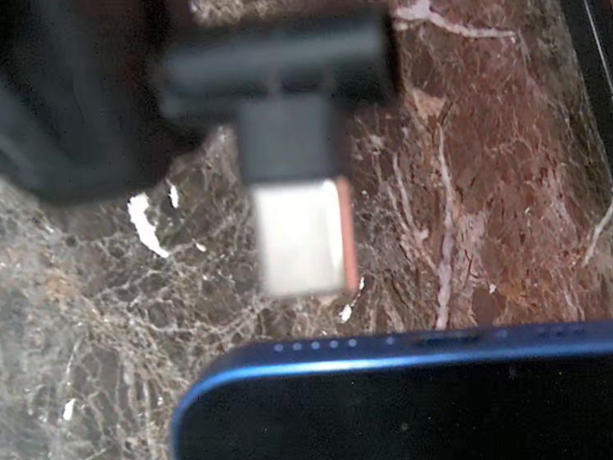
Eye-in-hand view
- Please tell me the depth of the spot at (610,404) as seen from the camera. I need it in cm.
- 5.6 cm
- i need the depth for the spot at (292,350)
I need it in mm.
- 67 mm
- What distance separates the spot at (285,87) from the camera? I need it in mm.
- 43 mm
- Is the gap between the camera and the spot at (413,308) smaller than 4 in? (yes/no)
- no
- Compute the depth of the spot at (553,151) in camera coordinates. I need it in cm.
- 24.9 cm
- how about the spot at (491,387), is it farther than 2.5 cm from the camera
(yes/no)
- yes
